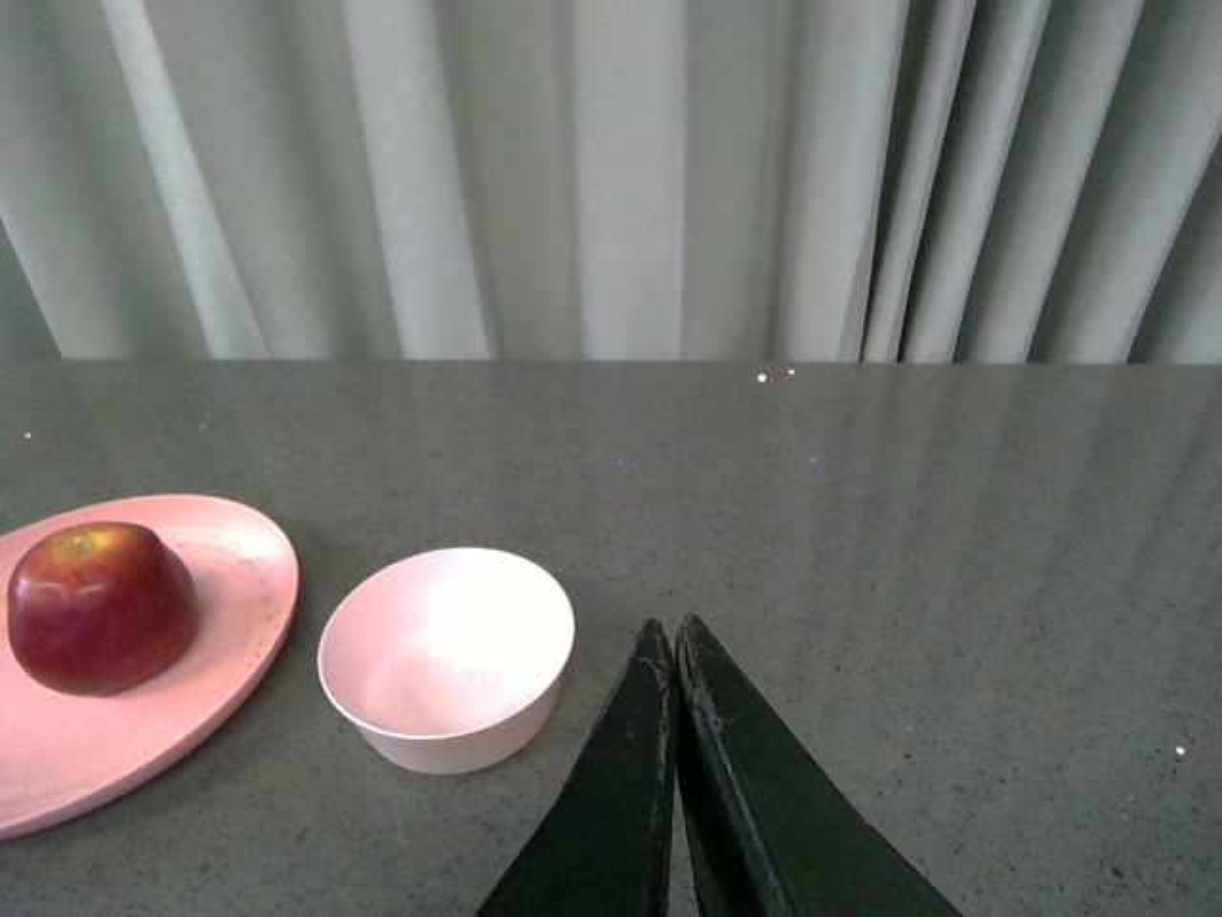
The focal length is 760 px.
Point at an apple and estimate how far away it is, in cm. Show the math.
Position in the image: (104, 606)
Edges: (103, 522), (103, 696)
Apparent size = 696 - 522 = 174 px
Real size ≈ 8.8 cm
Depth = focal length * real size / apparent size = 760 * 8.8 / 174 = 38.4 cm
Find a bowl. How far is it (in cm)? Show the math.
Position in the image: (443, 654)
Edges: (367, 739), (539, 566)
Apparent size = sqrt((539 - 367)^2 + (739 - 566)^2) = 244 px
Real size ≈ 12.3 cm
Depth = focal length * real size / apparent size = 760 * 12.3 / 244 = 38.3 cm
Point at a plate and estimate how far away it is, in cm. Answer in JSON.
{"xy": [73, 753], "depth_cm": 35.7}
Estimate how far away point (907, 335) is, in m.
0.70
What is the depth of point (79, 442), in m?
0.61
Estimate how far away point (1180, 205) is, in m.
0.60
